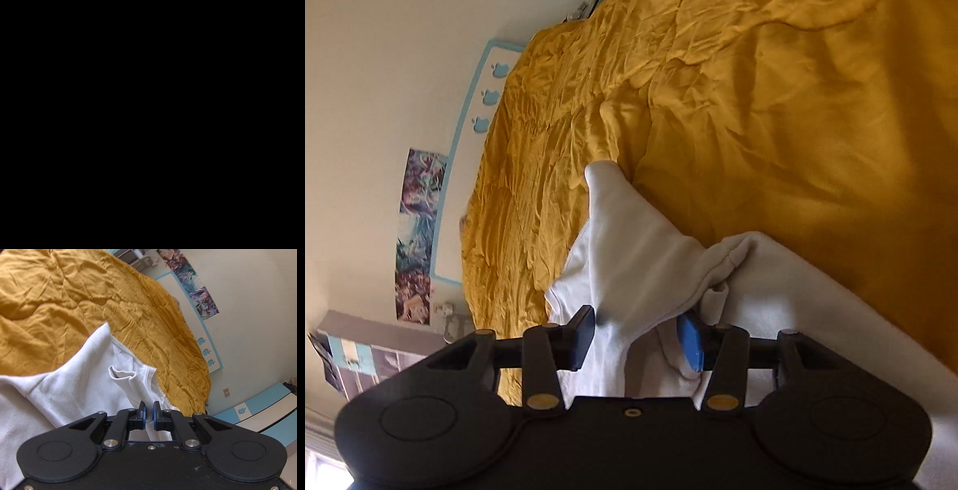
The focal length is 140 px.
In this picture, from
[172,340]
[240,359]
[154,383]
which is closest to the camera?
[154,383]

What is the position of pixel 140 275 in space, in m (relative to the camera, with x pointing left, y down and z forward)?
(0.110, -0.864, 1.044)

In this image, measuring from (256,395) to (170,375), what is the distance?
2.155m

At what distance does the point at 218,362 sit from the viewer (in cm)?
178.8

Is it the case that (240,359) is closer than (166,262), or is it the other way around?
(166,262)

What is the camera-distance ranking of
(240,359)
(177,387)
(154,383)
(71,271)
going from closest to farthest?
(71,271) < (154,383) < (177,387) < (240,359)

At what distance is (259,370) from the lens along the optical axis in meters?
1.698

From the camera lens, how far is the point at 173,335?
1365mm

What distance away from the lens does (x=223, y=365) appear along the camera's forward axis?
1817 millimetres

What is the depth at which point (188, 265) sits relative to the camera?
142.0cm

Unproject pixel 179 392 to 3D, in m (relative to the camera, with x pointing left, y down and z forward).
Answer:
(-0.117, 0.099, 0.575)

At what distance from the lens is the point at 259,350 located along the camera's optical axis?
1.596 metres

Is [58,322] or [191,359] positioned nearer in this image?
[58,322]

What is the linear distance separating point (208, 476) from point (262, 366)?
2369mm

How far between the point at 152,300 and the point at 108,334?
1.069 m

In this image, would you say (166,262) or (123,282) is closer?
(123,282)

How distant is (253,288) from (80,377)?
2229 millimetres

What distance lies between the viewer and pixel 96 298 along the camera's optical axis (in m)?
0.287

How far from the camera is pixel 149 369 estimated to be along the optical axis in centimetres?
37.0

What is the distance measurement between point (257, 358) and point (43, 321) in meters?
2.310

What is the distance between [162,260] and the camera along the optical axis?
1.454m

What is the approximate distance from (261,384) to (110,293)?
2462 millimetres

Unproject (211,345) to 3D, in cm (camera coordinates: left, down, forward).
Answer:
(-80.6, -31.6, 173.6)
